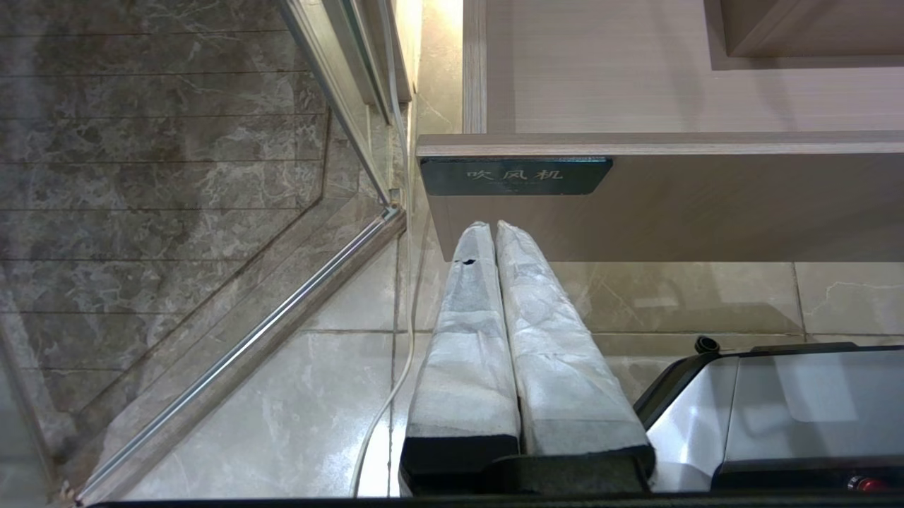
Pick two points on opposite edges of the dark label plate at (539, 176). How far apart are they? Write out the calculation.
True span ≈ 10.5 cm
Edge pixels: (422, 176), (604, 176)
Apparent span = 604 − 422 = 182 px
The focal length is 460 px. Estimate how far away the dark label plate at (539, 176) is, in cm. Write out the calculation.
Depth = focal length × true span / apparent span = 460 × 10.5 / 182 = 26.5 cm
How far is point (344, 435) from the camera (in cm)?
60.0
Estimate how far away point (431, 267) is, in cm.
65.5
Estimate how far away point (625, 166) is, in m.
0.254
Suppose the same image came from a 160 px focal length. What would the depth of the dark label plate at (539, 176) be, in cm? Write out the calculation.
Depth = focal length × true span / apparent span = 160 × 10.5 / 182 = 9.2 cm
